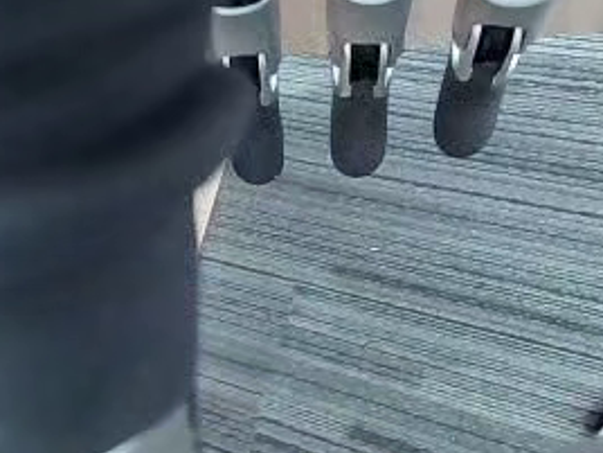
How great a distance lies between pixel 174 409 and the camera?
0.062 meters

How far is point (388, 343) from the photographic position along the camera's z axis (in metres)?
0.615

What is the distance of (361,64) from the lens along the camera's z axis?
17.7 cm

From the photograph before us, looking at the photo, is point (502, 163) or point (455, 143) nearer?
point (455, 143)

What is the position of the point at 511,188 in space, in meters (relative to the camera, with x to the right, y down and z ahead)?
(0.183, -0.032, 0.617)

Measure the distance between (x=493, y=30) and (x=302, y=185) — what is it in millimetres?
528

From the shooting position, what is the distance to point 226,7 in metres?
0.141

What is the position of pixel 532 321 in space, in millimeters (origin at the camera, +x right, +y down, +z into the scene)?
(194, 81, 583)

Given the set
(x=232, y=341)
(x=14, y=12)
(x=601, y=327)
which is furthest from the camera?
(x=232, y=341)

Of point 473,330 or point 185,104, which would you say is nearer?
point 185,104

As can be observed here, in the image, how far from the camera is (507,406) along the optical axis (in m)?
0.571

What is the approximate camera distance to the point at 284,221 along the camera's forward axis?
2.218ft

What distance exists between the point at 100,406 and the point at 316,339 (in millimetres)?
590

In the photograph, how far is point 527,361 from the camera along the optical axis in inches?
22.66

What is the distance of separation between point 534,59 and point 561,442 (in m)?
0.333

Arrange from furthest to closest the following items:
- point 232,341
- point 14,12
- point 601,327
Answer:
point 232,341, point 601,327, point 14,12

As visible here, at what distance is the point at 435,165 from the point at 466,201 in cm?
4.5

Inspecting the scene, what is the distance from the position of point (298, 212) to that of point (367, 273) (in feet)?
0.308

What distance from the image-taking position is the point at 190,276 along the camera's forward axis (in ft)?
0.210

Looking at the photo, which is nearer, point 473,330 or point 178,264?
point 178,264

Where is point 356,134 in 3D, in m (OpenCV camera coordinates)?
(0.015, -0.026, 0.201)

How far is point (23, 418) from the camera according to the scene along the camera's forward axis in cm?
5.2

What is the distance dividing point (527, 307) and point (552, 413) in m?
0.090
